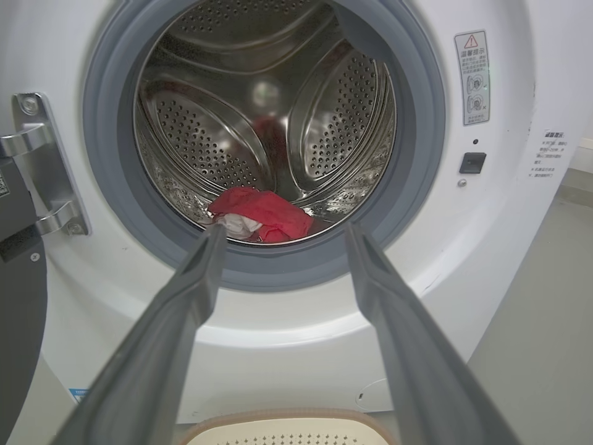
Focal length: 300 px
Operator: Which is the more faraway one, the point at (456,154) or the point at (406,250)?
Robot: I think the point at (406,250).
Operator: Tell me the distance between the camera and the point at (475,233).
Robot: About 0.345 metres.
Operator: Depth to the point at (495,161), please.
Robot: Looks like 0.311 metres.
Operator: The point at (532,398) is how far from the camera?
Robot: Maybe 0.587 metres.
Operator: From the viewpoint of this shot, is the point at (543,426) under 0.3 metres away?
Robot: nope
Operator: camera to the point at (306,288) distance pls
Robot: Somewhere near 0.393 metres.
